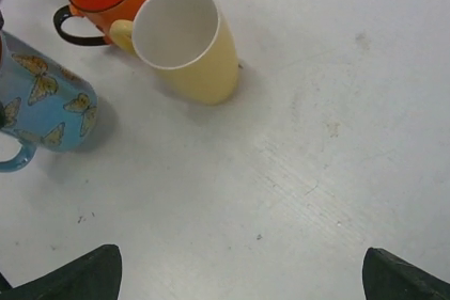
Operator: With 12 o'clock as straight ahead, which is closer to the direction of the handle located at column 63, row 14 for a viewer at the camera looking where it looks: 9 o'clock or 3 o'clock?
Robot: 9 o'clock.
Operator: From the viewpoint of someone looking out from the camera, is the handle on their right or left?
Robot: Left.
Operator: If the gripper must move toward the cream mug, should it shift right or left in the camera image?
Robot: Left.
